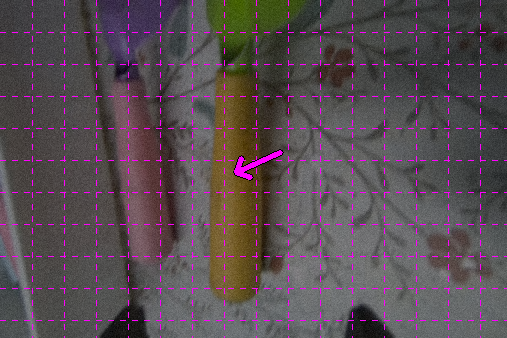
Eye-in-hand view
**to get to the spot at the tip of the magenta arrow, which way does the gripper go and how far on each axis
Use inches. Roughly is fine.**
left 0 inches, up 0 inches, forward 2 inches

